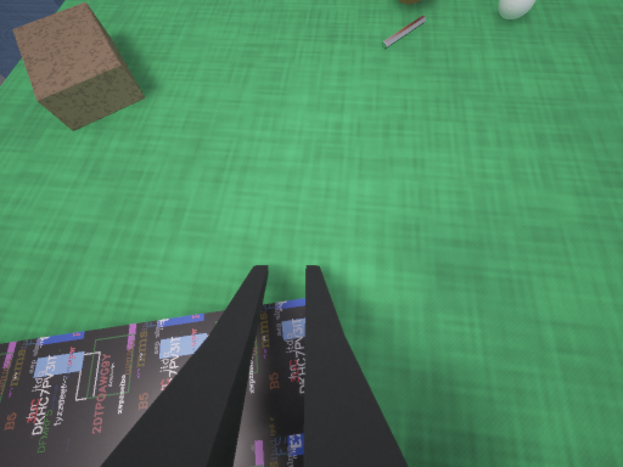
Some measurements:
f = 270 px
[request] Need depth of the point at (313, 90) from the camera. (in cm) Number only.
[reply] 19.5
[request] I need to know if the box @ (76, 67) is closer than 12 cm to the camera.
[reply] Nope.
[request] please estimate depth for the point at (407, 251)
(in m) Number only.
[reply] 0.147
